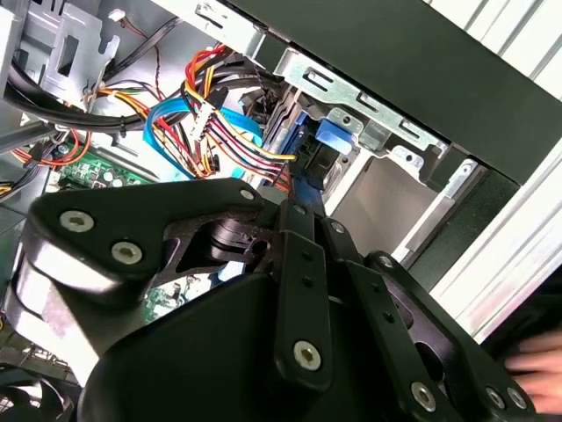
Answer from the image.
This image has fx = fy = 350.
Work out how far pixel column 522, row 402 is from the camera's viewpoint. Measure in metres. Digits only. 0.082
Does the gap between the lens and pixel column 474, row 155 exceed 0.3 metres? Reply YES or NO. NO.
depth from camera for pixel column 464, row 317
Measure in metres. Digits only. 0.416
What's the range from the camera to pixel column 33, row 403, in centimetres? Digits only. 33.4
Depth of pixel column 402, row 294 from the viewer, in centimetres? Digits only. 10.8
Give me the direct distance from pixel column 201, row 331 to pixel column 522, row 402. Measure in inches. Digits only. 3.1
